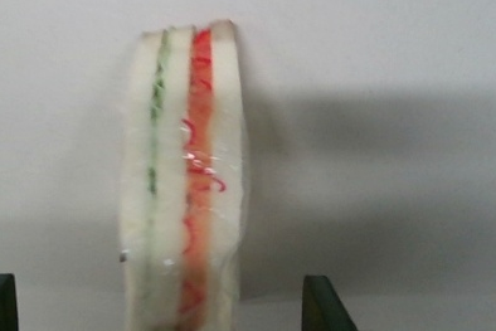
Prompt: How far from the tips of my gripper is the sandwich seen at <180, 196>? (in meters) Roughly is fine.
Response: Roughly 0.04 meters

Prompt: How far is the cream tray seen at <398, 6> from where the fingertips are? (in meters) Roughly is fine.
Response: Roughly 0.17 meters

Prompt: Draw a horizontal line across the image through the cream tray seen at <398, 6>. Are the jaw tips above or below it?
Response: Below

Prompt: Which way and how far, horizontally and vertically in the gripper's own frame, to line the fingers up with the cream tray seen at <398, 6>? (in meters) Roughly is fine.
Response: Right: 0.11 meters, up: 0.10 meters

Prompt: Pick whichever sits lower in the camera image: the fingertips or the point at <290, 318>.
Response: The point at <290, 318>

